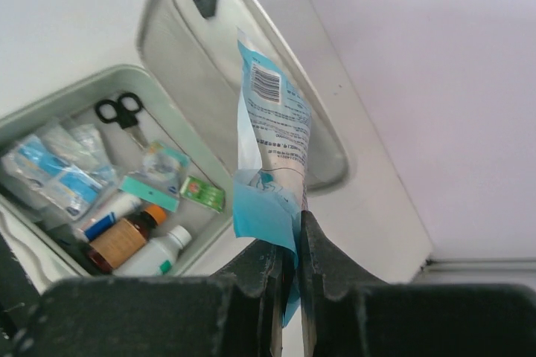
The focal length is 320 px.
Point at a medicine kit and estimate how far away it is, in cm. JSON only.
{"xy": [155, 111], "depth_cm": 49.2}
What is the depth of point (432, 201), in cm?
77.9
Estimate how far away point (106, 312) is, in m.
0.032
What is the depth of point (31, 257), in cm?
37.5
